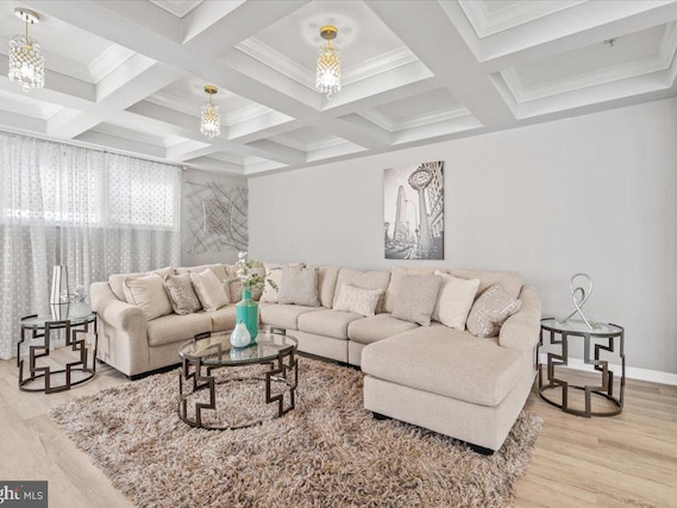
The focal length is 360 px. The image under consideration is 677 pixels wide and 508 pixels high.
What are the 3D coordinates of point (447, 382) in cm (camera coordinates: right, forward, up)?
(65, 210, -76)

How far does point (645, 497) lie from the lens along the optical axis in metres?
1.70

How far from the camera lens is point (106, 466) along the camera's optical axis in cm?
197

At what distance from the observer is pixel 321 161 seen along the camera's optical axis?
512 cm

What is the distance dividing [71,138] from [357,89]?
3371 mm

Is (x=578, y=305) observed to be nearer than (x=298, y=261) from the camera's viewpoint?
Yes

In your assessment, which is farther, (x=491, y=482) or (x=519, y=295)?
(x=519, y=295)

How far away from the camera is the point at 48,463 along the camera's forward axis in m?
2.02

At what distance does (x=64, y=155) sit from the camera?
14.4ft

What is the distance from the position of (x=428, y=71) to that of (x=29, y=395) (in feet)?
13.2

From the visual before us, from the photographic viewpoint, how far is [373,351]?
8.03 feet

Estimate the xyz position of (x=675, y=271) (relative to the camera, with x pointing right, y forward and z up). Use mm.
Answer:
(2858, 2977, -151)

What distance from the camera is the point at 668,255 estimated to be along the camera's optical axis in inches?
118

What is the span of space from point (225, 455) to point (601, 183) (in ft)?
12.3

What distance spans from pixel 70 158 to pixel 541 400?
5.60 meters

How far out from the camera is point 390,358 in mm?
2340

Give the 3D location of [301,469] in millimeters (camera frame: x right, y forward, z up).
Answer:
(-194, 1915, -1147)

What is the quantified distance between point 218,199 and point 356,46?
4.05 metres

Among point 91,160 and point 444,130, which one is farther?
point 91,160

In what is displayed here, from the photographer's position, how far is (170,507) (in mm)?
1662

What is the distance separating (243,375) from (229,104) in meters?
2.70

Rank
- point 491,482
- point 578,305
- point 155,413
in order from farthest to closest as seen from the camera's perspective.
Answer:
point 578,305 > point 155,413 > point 491,482

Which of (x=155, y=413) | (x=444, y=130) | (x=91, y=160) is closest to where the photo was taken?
(x=155, y=413)
